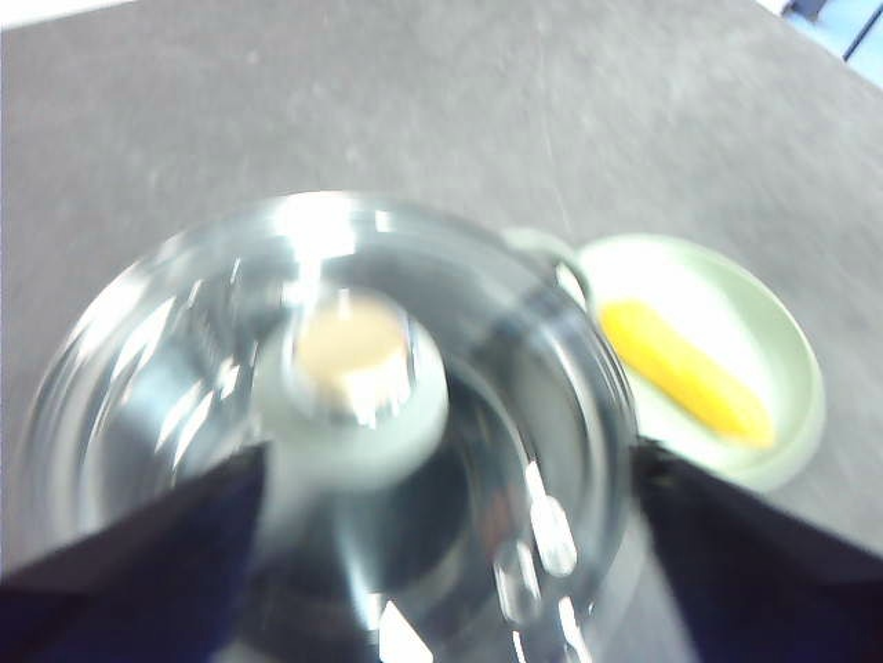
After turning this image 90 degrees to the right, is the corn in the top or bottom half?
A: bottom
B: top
A
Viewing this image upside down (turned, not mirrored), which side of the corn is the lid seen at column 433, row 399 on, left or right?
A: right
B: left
A
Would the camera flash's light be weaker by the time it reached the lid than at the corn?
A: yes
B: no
B
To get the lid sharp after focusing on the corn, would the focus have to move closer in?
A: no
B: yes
B
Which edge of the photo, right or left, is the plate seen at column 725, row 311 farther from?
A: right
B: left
B
